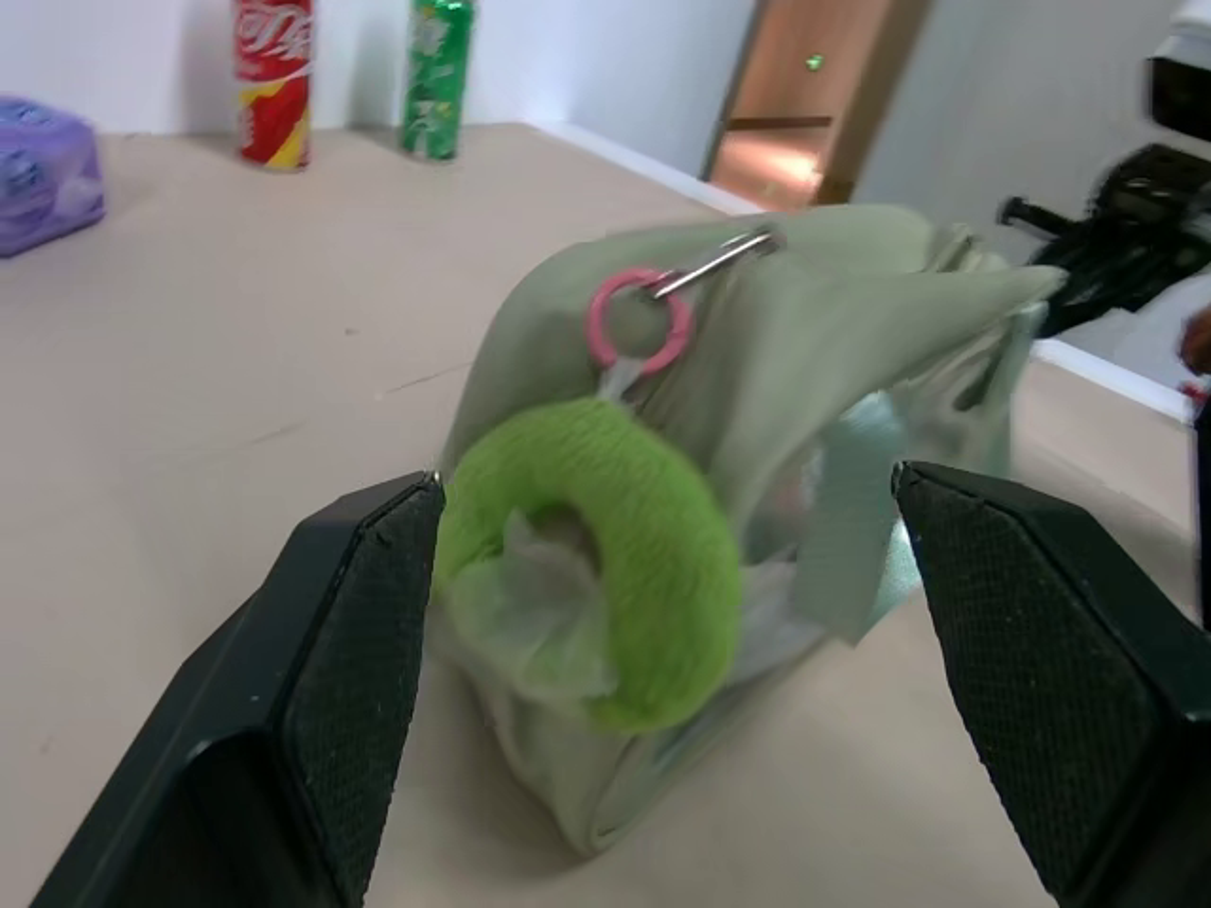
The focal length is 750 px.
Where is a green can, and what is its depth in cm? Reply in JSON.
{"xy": [439, 48], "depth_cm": 63.2}
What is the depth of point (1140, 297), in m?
0.307
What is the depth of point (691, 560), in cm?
13.8
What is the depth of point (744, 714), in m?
0.266
